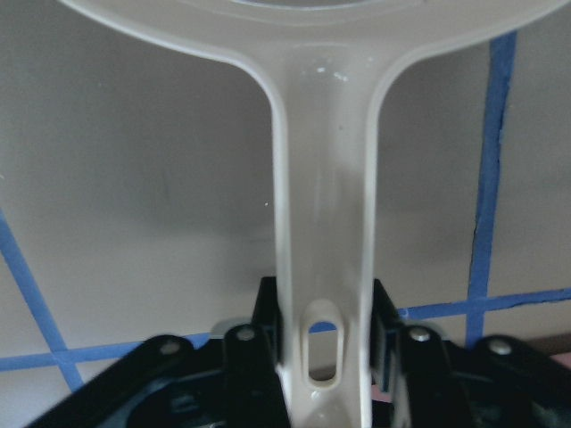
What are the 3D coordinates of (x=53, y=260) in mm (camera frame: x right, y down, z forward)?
(-113, 23, 196)

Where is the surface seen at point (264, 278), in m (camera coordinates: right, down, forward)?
(-0.009, 0.023, 0.147)

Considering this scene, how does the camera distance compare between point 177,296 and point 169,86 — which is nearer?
point 169,86

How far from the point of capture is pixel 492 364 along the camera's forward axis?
10.0cm

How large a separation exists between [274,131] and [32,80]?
0.10m

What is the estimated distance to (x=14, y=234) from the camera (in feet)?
0.62

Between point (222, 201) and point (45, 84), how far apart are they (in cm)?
8.4

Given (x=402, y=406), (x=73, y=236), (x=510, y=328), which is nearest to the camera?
(x=402, y=406)

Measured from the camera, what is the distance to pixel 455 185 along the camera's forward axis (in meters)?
0.19

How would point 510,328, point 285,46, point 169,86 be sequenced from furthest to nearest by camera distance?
point 510,328 > point 169,86 > point 285,46

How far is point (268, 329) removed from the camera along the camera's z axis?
0.12m

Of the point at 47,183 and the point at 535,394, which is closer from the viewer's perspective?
the point at 535,394

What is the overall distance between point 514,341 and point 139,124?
0.506ft

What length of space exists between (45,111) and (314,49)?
11.2cm

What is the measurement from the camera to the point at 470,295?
0.701 ft

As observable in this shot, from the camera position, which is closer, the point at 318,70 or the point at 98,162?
the point at 318,70

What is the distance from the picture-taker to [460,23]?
0.462 ft

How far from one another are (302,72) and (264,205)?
6.8cm

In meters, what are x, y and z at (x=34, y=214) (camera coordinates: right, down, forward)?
(-0.116, 0.001, 0.187)

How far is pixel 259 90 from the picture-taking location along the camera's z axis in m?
0.17

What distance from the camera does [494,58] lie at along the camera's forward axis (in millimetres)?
170

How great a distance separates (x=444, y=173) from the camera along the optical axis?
0.618 ft

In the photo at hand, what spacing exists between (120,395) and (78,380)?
0.17 meters
